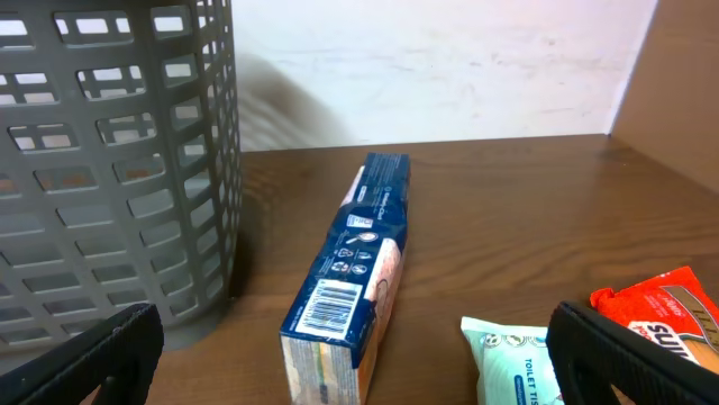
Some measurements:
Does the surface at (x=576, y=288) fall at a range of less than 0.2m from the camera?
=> No
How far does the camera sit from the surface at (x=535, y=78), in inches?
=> I'd say 23.8in.
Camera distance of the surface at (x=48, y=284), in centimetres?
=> It's 21.9cm away.
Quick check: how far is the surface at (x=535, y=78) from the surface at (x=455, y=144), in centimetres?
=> It comes to 16.7cm.
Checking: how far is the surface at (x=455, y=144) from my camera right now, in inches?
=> I'd estimate 25.1in.
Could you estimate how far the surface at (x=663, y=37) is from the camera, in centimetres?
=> Approximately 55.5cm.
